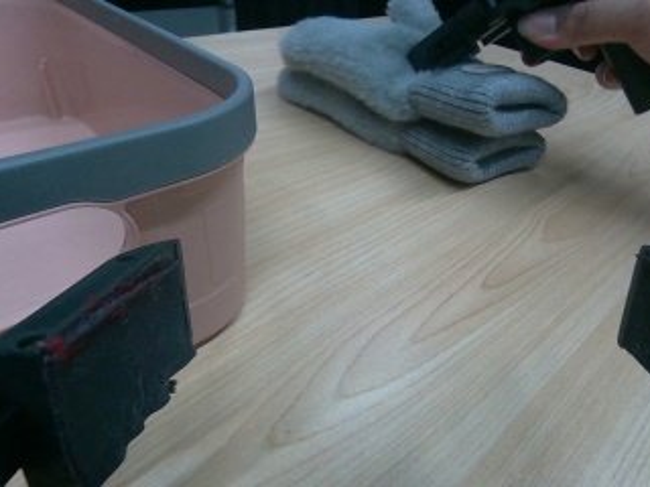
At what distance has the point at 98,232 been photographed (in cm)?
22.6

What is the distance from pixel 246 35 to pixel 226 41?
4.0 cm

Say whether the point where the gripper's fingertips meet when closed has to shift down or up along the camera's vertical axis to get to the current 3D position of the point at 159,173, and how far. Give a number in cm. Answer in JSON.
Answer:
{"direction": "up", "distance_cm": 2.6}

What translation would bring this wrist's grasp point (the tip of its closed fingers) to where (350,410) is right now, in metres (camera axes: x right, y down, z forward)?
(-0.011, 0.050, 0.039)

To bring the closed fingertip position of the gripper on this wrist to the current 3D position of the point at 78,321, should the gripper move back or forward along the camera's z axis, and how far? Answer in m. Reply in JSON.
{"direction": "back", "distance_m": 0.051}

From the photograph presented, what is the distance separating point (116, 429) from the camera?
0.220ft

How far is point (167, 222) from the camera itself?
0.130m

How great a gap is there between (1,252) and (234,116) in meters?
0.153

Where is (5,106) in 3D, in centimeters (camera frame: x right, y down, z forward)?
(-21.2, -9.1, 31.2)

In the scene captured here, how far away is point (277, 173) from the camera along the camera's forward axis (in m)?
0.282

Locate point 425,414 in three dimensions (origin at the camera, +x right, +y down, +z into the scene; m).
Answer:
(0.035, 0.059, 0.150)

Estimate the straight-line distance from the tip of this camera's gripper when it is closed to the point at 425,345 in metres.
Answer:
0.073

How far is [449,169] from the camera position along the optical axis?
27.3 centimetres

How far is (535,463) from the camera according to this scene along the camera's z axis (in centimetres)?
13.6

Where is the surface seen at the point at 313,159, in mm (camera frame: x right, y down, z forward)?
(-7, -57, 298)

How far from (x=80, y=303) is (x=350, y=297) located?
0.457 feet

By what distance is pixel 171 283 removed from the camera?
3.17 inches

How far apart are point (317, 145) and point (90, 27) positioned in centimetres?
14.7

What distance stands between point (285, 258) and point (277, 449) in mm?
95

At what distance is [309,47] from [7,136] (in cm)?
21.3

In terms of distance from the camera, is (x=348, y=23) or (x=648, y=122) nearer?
(x=348, y=23)

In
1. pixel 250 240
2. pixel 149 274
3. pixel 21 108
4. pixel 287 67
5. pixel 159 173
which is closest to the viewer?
pixel 149 274

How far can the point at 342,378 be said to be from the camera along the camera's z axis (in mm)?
162

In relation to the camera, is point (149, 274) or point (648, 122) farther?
point (648, 122)

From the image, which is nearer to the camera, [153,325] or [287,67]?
[153,325]

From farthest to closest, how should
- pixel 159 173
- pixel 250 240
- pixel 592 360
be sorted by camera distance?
pixel 250 240 → pixel 592 360 → pixel 159 173

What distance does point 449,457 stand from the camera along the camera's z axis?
0.138m
